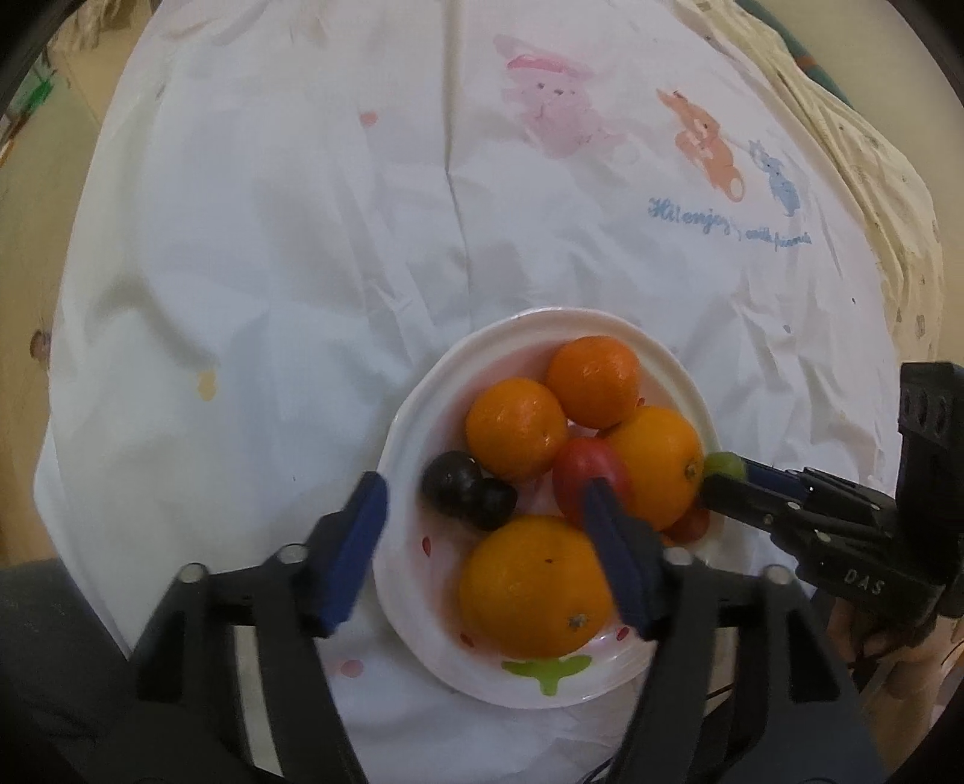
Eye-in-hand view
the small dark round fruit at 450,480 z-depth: 6 inches
